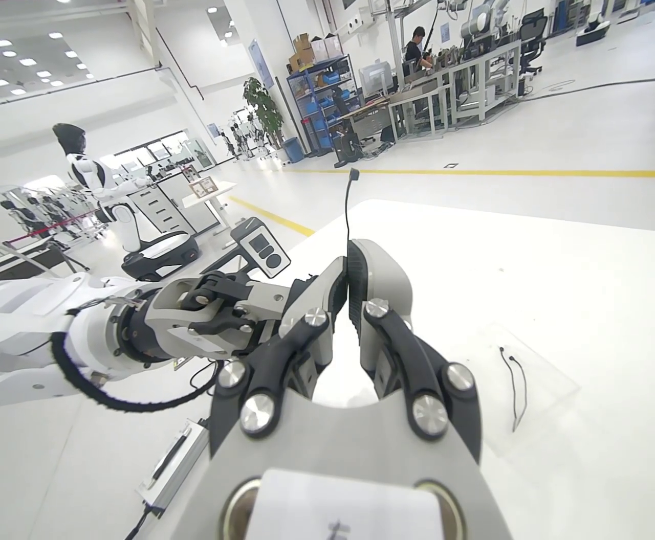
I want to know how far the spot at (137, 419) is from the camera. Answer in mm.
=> 1195
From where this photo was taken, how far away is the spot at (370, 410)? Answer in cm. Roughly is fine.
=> 6
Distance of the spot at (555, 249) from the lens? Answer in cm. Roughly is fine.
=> 39
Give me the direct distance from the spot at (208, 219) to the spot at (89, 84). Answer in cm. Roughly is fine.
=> 461
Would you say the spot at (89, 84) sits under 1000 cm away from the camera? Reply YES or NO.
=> YES
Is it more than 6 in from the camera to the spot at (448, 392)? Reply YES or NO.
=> NO
